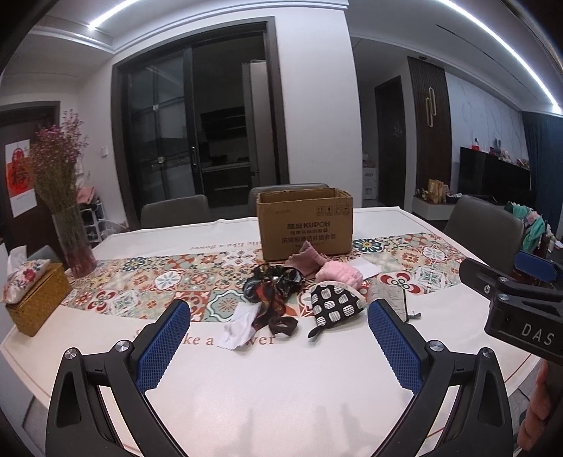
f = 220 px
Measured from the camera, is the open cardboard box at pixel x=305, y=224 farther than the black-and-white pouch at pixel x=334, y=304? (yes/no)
Yes.
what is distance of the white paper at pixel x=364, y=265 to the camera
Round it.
It's 48 centimetres away.
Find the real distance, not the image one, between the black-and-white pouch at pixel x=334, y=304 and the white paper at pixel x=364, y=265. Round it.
I get 18 centimetres.
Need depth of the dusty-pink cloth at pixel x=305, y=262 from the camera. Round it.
Close to 46 centimetres.
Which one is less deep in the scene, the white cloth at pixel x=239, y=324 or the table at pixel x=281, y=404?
That would be the table.
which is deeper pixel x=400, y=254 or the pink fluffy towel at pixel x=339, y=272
That's pixel x=400, y=254.
